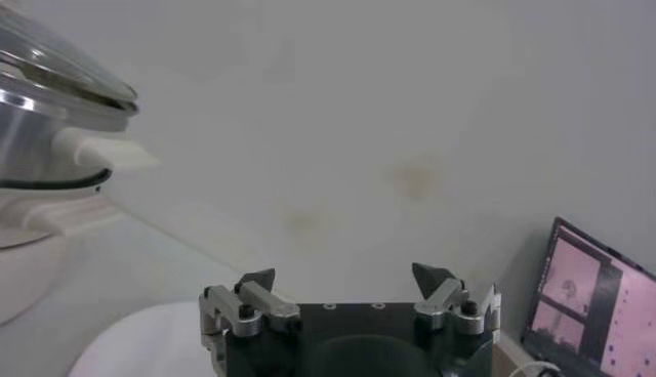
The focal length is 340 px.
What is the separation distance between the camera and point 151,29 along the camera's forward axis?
1.994 ft

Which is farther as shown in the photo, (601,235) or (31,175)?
(601,235)

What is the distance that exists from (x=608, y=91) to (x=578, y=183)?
0.185m

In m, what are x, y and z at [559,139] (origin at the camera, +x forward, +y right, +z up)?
(0.659, 0.450, 0.108)

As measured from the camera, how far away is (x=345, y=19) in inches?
23.98

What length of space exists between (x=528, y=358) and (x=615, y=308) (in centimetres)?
26.3

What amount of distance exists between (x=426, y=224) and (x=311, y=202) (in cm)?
23.4

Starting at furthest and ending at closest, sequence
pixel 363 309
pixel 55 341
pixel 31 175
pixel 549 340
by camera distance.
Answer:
pixel 549 340 → pixel 55 341 → pixel 31 175 → pixel 363 309

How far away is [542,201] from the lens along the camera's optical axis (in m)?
0.677

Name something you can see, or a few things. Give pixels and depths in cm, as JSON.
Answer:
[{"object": "steamer", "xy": [31, 144], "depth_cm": 22.7}]

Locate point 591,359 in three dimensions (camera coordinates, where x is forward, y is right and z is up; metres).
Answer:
(0.615, 0.481, -0.302)

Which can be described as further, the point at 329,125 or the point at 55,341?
the point at 329,125

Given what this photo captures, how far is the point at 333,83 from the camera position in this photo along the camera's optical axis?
62.1 cm

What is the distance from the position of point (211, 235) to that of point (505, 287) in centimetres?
60.7

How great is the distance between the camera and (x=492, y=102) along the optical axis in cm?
64.1

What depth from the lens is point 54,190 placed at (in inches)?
9.87

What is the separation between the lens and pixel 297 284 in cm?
66.9

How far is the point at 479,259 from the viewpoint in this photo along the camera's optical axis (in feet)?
2.260
